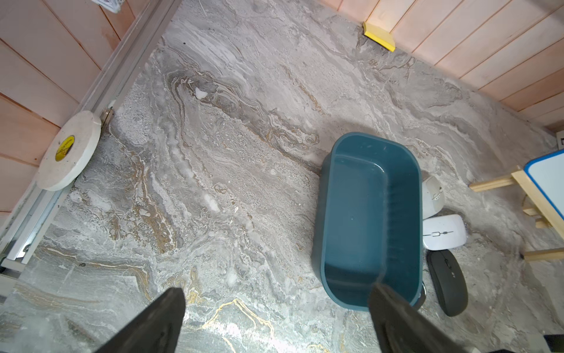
In this wrist-cam shot, is the white mouse at pixel (443, 228) right of the fingers? Answer: Yes
In this wrist-cam shot, is the matt black mouse at pixel (447, 276) right of the fingers? Answer: Yes
would 20 inches of forward travel leave the gripper short of the white mouse at pixel (443, 228) Answer: No
What is the depth gap between the gripper fingertips and the matt black mouse at pixel (447, 276), along the approach direction only, in inches? Roughly is fine. Answer: 7 inches
